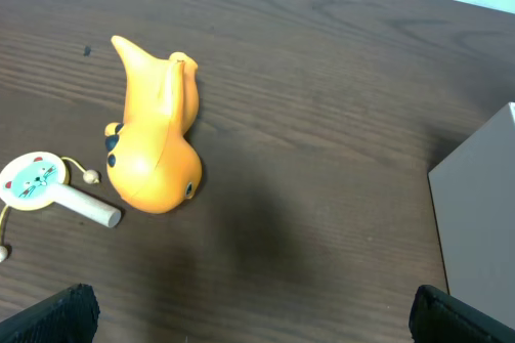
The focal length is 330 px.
Prompt: How far apart are the fingertips and the yellow duck toy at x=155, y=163 (m)? No need to be exact.
Response: 0.15 m

Prompt: By how much, and which way, is the small round rattle at x=34, y=178 off to the side of the gripper (m)? No need to be exact.
Response: 0.17 m to the left

Prompt: The small round rattle at x=34, y=178: how far in front of the fingers, along the direction the hand points (m)? No need to be exact.
Response: 0.16 m

